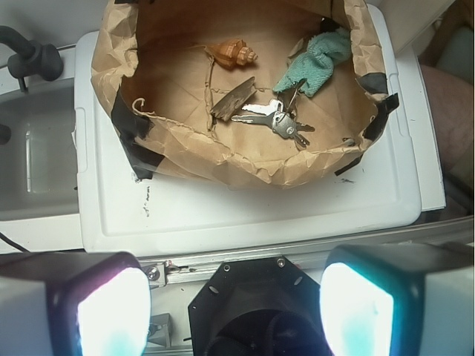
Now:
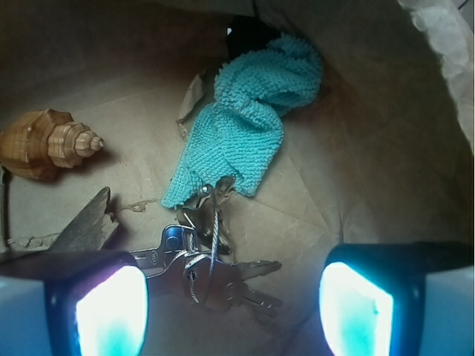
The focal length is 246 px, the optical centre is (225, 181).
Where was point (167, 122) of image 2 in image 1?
[283, 56]
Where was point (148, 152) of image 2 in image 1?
[271, 68]
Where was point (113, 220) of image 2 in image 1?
[255, 88]
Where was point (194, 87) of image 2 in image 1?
[299, 43]
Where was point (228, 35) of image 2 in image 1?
[322, 21]
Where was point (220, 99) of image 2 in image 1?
[308, 50]
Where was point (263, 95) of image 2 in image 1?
[327, 51]
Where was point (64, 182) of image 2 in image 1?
[234, 72]
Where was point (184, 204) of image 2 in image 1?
[282, 91]
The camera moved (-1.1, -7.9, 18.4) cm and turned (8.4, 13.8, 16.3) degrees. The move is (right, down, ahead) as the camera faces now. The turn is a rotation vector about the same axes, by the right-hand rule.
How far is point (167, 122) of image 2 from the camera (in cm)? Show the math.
Match in image 1: (283, 56)
Lens distortion: small
With the camera's turn undone = (283, 56) rotated by (-8.4, -13.8, -16.3) degrees = (192, 97)
Parallax in x = 192 − 167 = 25 px
Pixels from centre = 192 − 225 = -33 px
Depth = (focal length × move right − pixels from centre × move ahead) ÷ parallax = (246 × (-1.1) − (-33) × 18.4) ÷ 25 = (-270.6 − (-607.2)) ÷ 25 = 336.6 ÷ 25 = 13.5 cm
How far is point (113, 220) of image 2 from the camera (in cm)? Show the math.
Match in image 1: (255, 88)
Lens distortion: small
With the camera's turn undone = (255, 88) rotated by (-8.4, -13.8, -16.3) degrees = (175, 130)
Parallax in y = 130 − 220 = -90 px
Pixels from centre = 130 − 181 = -51 px
Depth = (focal length × move down − pixels from centre × move ahead) ÷ parallax = (246 × (-7.9) − (-51) × 18.4) ÷ (-90) = (-1943.4 − (-938.4)) ÷ (-90) = -1005 ÷ (-90) = 11.2 cm
